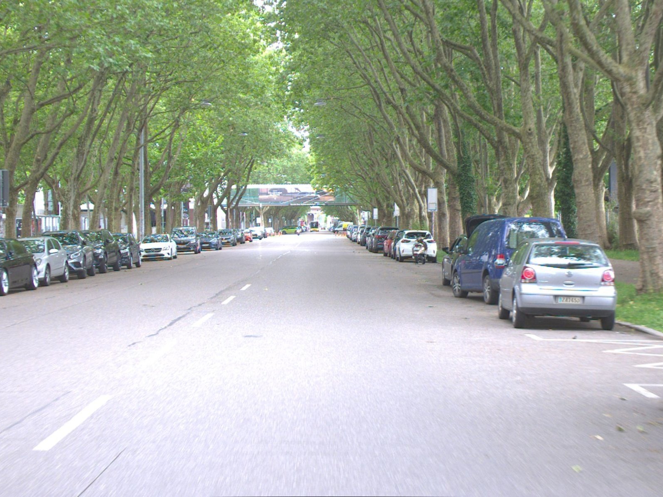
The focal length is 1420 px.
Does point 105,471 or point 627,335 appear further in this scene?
point 627,335

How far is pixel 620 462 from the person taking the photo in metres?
9.46

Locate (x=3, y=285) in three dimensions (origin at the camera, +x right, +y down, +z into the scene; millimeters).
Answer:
(-8022, 901, 34632)

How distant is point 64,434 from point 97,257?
3620 cm

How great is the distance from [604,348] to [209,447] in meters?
10.3

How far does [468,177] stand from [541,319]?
41.6 meters

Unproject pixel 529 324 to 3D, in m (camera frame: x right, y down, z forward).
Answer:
(3.16, 1.20, 22.69)

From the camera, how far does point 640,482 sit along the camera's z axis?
878cm

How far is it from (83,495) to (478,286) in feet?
79.1

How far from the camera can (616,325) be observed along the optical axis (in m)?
22.8

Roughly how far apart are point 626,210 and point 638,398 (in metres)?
62.3

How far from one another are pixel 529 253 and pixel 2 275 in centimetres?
1539

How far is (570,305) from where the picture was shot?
2226cm

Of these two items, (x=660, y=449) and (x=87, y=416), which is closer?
(x=660, y=449)

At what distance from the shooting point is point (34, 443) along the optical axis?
396 inches

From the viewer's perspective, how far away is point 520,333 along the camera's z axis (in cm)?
2204

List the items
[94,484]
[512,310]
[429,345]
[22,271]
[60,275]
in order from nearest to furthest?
1. [94,484]
2. [429,345]
3. [512,310]
4. [22,271]
5. [60,275]

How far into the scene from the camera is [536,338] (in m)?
21.1

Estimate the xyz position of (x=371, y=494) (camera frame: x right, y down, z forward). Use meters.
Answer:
(0.23, 1.41, 8.19)

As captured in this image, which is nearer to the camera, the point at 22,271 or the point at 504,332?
the point at 504,332

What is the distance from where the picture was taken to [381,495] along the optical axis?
817 cm

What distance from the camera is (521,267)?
81.6 feet

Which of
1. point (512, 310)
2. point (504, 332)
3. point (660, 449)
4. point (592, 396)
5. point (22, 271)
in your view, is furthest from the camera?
point (22, 271)
